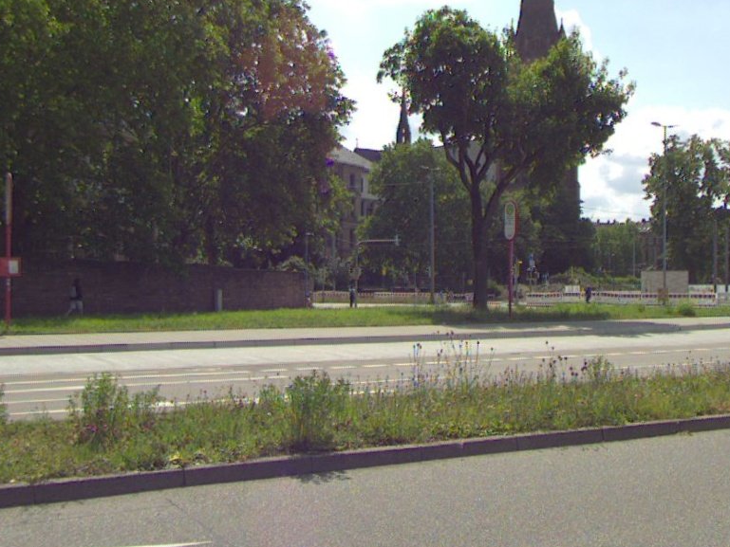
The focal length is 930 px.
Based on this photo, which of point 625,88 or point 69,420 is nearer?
point 69,420

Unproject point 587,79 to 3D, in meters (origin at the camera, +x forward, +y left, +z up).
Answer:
(33.65, -7.87, 6.65)

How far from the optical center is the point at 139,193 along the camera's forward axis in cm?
3795

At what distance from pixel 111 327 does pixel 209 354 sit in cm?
465

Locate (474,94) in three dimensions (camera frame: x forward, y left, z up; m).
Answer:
(34.19, -3.92, 6.26)

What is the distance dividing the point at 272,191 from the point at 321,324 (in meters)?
20.6

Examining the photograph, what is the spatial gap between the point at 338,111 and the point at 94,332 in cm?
2823

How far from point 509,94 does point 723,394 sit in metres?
24.4

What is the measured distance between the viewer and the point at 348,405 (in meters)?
8.04

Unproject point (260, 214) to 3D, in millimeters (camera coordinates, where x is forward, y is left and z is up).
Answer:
(43631, 4929, 2657)

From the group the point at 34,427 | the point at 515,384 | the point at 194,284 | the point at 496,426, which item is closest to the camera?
the point at 34,427

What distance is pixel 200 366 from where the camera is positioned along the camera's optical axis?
15.4 m

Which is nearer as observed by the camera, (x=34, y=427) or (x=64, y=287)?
(x=34, y=427)

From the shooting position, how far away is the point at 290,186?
148 feet

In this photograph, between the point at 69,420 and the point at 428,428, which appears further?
the point at 428,428

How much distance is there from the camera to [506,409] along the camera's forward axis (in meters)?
8.69

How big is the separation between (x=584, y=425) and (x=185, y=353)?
11129 millimetres

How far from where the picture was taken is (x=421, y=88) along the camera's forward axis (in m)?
34.2

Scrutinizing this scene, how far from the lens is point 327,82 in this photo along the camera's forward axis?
4734cm

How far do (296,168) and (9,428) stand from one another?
38.0 m

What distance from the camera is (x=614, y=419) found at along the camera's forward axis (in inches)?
339

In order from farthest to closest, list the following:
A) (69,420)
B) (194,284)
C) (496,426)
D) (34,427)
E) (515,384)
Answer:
1. (194,284)
2. (515,384)
3. (496,426)
4. (34,427)
5. (69,420)

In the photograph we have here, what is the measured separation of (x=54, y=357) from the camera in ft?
55.9
